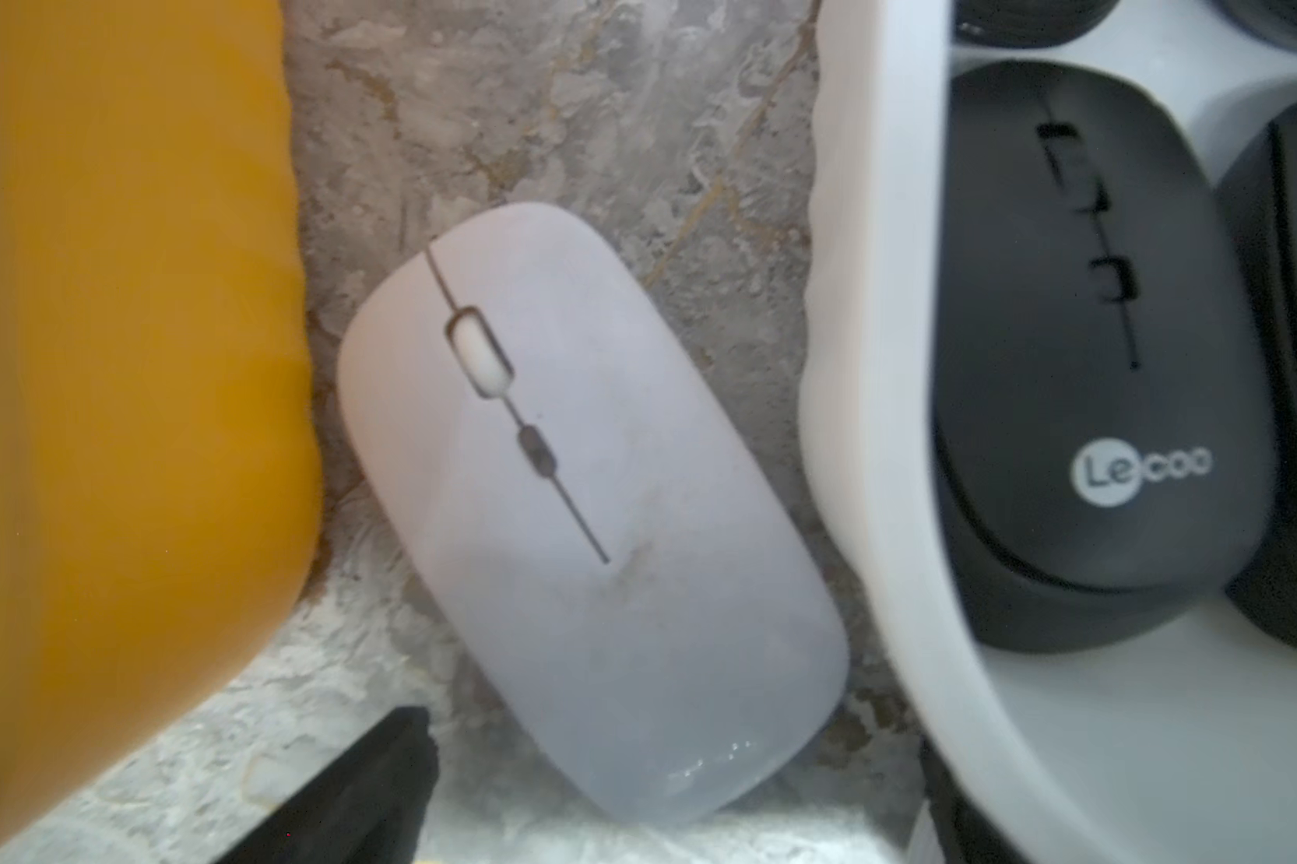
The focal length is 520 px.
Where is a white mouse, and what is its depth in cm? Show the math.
Position in the image: (603, 542)
Endpoints: (415, 257), (760, 780)
Span in pixels = sqrt((760 - 415)**2 + (780 - 257)**2) = 627 px
Real span ~ 11.8 cm
Depth = focal length * real span / span in pixels = 520 * 11.8 / 627 = 9.8 cm
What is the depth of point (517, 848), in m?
0.108
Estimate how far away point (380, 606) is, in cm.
10.7
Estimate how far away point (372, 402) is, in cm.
10.5
